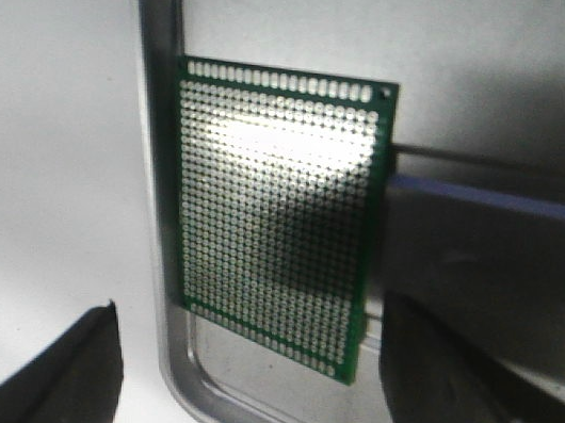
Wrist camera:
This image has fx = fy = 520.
Q1. For a straight-on approach to the green perforated circuit board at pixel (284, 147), what lateral and vertical repositioning does the gripper need first?
A1. 0.8 cm right / 3.7 cm up.

Q2. How much approach distance remains between the fingertips and the green perforated circuit board?
A2. Approximately 2.7 cm.

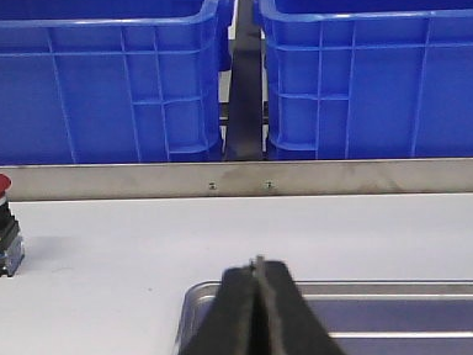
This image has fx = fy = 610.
Q3. For a straight-on approach to the silver tray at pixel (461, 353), what lateral and vertical repositioning does the gripper need first?
A3. 13.1 cm right / 18.5 cm down.

Q4. How much approach distance remains between the fingertips and the silver tray?
A4. Approximately 21.5 cm.

